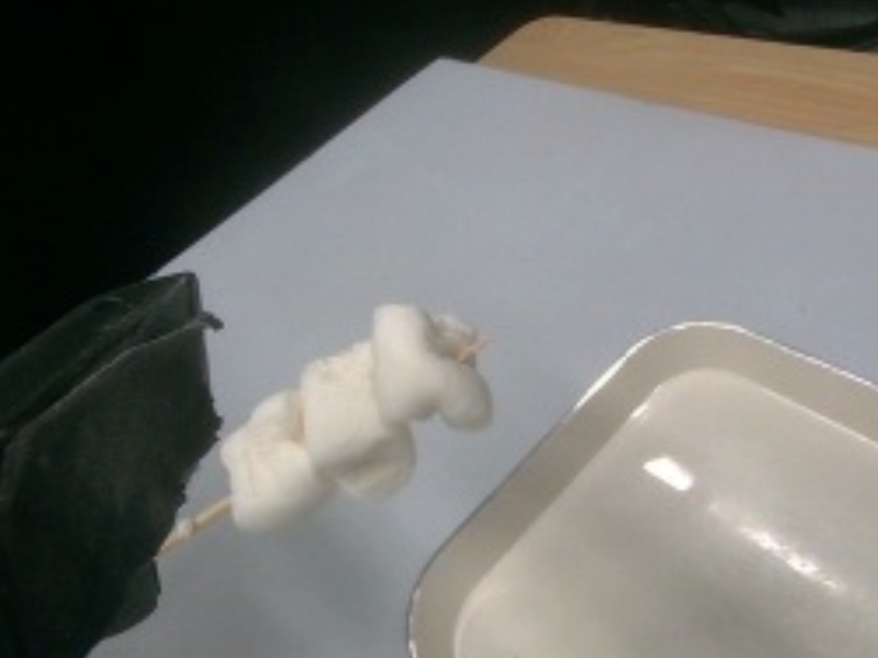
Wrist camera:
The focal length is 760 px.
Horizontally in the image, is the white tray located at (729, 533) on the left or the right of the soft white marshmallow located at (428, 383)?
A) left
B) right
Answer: B) right
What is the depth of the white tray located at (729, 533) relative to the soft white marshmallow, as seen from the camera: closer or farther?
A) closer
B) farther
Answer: B) farther
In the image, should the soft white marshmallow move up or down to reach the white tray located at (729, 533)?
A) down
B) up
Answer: A) down
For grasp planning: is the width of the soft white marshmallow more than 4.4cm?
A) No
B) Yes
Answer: A) No
